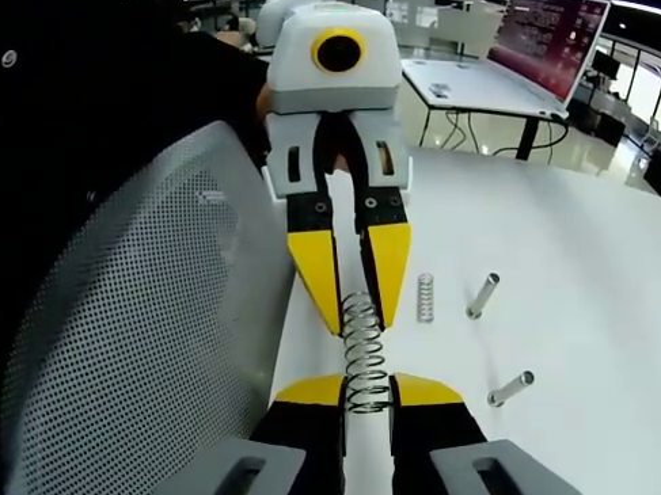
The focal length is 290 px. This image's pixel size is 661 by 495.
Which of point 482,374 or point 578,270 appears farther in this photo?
point 578,270

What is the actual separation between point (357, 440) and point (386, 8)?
5586mm

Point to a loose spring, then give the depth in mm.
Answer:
(425,299), 274 mm

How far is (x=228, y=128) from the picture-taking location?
0.256 m

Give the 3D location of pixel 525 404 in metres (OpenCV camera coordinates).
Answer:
(0.169, 0.141, 0.182)

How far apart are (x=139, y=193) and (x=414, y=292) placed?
10.62 inches

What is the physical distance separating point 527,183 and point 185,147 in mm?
539

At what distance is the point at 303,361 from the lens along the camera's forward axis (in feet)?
0.790

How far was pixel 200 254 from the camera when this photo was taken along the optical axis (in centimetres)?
22.5

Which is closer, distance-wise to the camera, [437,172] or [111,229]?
[111,229]

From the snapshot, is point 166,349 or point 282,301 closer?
point 166,349

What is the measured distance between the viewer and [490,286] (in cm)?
21.9

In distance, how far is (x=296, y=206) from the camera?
139mm

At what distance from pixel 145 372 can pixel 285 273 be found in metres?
0.187

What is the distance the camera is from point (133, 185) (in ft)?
0.570

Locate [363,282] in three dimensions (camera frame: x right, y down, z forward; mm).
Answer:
(34, 37, 300)

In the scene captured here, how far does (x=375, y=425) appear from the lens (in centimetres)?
19.3

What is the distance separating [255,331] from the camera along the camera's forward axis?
0.868ft
